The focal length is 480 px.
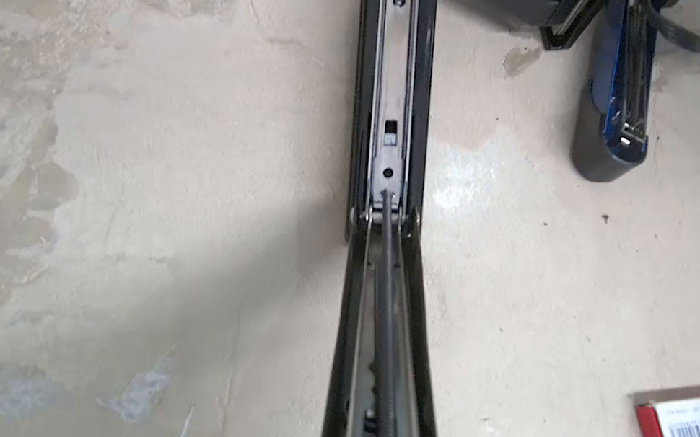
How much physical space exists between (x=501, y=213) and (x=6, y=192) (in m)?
0.209

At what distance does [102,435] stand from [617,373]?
21.5 centimetres

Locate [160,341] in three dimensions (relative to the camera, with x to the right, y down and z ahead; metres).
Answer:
(-0.070, 0.043, 0.179)

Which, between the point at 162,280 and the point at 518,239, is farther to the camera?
the point at 518,239

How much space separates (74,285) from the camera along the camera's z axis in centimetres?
18.0

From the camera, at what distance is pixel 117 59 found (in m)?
0.222

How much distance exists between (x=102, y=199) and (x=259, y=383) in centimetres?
9.1

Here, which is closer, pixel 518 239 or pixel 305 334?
pixel 305 334

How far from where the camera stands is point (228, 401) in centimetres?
17.5

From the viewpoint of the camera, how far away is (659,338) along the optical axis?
0.752 feet

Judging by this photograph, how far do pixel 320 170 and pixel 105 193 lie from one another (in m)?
0.087

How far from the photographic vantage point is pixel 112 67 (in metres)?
0.220

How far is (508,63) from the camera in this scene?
0.279 meters

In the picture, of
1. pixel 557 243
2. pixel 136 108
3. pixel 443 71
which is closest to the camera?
pixel 136 108

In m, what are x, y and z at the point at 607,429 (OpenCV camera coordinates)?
(0.114, 0.088, 0.204)

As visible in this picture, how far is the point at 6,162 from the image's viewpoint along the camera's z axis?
19.3 cm

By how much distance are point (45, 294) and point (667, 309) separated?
27.8 cm

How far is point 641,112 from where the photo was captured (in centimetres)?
24.5

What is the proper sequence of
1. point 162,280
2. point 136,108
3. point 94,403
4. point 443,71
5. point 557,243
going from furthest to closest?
point 443,71 > point 557,243 > point 136,108 > point 162,280 > point 94,403

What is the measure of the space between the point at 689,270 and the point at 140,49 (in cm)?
29.2

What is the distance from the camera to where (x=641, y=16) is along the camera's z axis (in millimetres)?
269

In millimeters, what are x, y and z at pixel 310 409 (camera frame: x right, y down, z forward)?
(-15, 68, 181)

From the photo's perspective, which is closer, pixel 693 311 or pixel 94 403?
pixel 94 403
